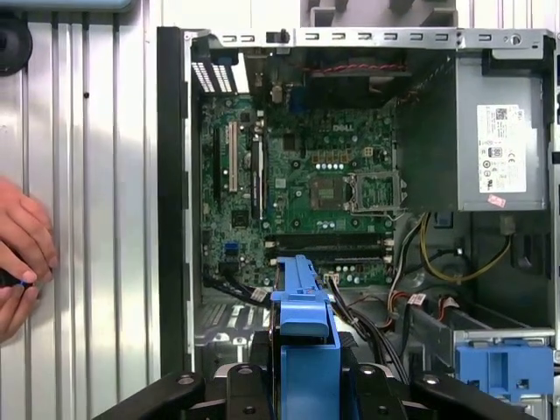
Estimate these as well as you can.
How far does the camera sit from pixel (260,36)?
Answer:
0.286 m.
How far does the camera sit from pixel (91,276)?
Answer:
0.457 m.
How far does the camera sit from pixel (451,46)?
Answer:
0.292 m.
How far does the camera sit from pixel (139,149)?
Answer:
0.460 m.
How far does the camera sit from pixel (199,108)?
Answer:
0.435 m.
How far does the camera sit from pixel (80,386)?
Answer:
0.455 m.
